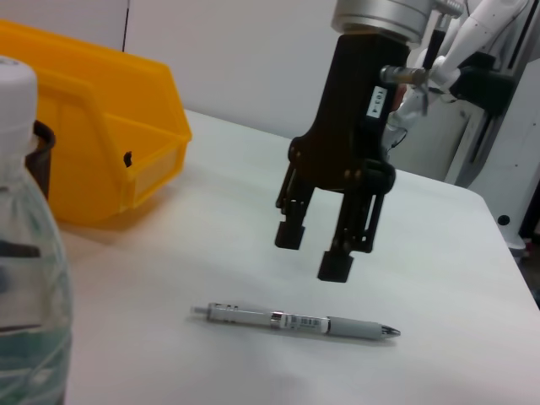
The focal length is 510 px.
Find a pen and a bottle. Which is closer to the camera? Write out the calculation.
Pen: at (218, 312), depth ≈ 34.1 cm
Bottle: at (35, 278), depth ≈ 14.0 cm
Depths: 14.0 < 34.1
Answer: bottle
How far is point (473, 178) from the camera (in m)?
1.976
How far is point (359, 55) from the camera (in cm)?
28.9
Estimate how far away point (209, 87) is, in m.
0.822
